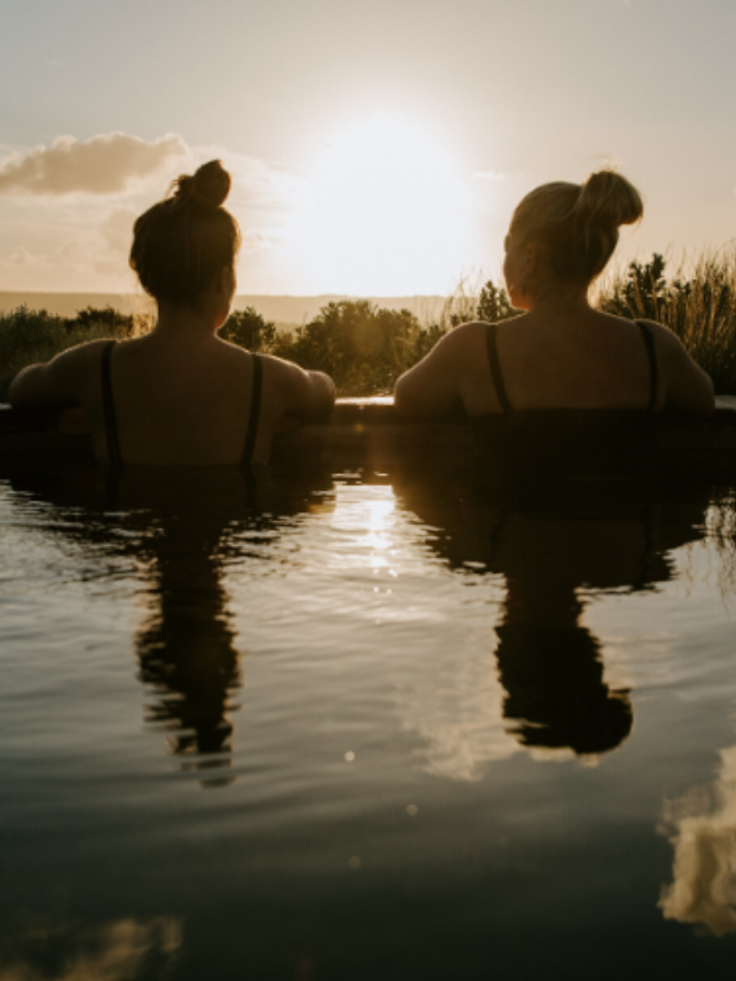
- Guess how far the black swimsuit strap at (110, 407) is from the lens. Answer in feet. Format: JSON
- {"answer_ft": 7.9}
